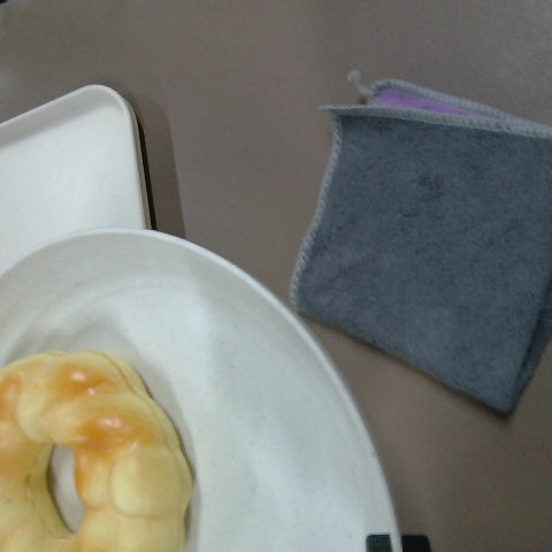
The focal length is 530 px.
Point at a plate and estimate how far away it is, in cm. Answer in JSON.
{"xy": [246, 378], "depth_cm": 17.5}
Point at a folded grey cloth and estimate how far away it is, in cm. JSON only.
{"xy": [452, 231], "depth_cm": 25.8}
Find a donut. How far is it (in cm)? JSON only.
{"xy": [84, 461], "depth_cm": 18.1}
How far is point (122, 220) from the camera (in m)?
0.34
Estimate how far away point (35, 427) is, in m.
0.19
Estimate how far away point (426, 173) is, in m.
0.27
